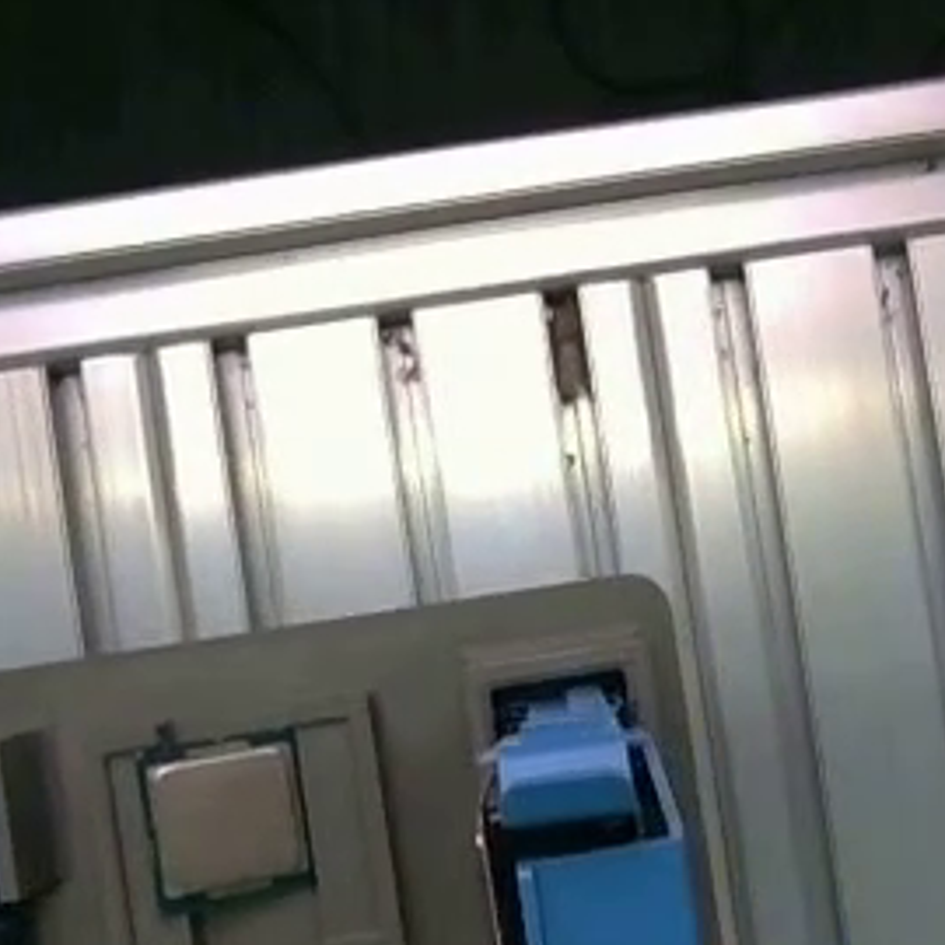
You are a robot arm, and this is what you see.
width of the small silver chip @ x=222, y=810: 1.3 inches
